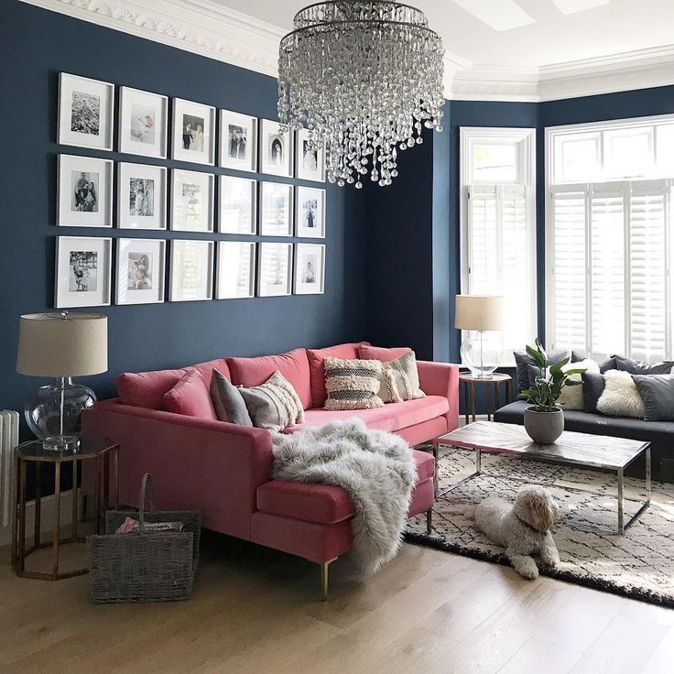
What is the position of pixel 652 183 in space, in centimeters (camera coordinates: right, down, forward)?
(252, -123, 597)

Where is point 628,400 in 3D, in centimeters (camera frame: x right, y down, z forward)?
(209, 46, 535)

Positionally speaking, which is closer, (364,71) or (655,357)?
(364,71)

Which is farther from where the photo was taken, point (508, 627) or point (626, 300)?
point (626, 300)

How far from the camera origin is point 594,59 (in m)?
5.98

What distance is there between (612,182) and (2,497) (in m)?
5.07

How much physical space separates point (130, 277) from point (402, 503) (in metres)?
2.14

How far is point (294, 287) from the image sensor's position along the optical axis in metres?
5.73

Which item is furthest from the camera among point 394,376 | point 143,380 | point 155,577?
point 394,376

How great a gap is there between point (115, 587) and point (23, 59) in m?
2.69

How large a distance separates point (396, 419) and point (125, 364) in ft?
5.95

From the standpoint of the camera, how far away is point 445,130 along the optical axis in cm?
642

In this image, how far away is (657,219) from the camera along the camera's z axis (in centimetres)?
598

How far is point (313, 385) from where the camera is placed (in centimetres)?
545

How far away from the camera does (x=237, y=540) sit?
4.00 m

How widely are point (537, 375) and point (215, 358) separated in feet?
8.30

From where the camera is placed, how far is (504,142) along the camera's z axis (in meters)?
6.58

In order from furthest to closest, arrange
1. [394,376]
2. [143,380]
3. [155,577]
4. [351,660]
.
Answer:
[394,376]
[143,380]
[155,577]
[351,660]

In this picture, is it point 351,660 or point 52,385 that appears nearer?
point 351,660

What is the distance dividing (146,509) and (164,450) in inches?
14.2

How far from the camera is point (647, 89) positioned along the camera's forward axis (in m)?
6.02

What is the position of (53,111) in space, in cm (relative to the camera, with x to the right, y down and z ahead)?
(-153, -122, 403)

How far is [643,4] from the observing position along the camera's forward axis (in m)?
4.77
